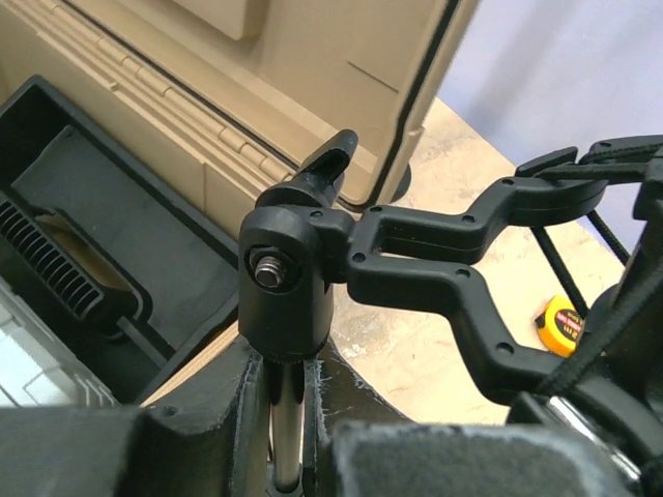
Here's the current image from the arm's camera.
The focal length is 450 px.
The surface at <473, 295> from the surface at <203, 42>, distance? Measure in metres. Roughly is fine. 0.30
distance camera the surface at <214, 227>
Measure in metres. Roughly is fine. 0.32
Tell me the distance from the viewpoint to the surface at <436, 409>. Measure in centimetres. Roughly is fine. 40
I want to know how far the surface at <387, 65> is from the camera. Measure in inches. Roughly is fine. 10
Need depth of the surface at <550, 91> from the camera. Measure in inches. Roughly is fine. 23
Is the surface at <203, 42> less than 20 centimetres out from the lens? no
